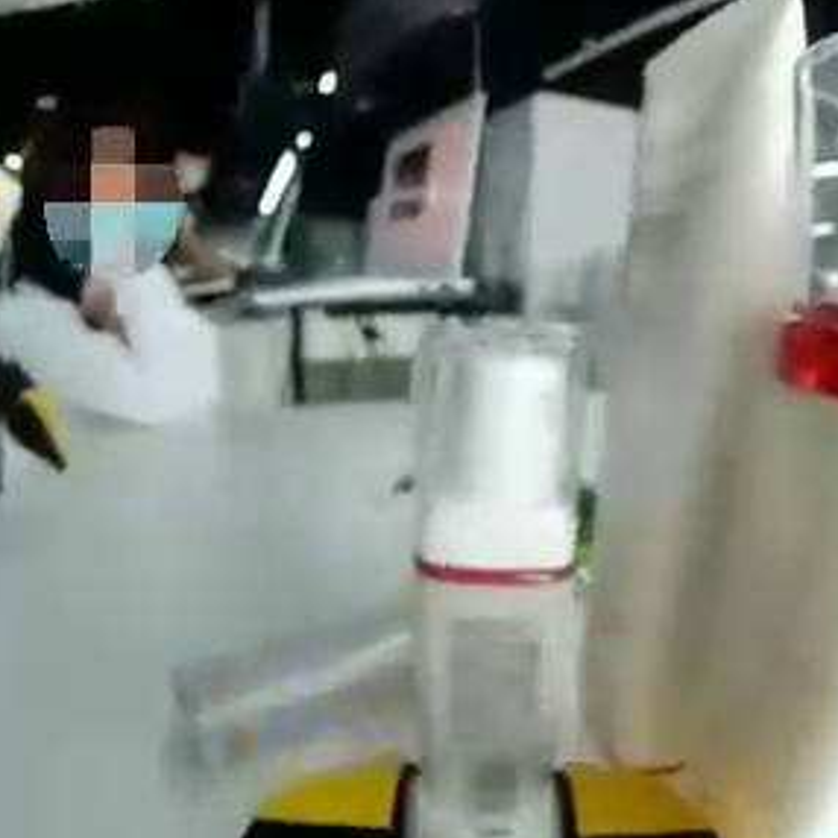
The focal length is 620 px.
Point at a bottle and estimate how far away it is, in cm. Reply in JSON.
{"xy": [493, 628], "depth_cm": 9.9}
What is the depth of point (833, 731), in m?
0.066
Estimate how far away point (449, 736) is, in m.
0.102
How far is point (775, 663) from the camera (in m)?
0.076
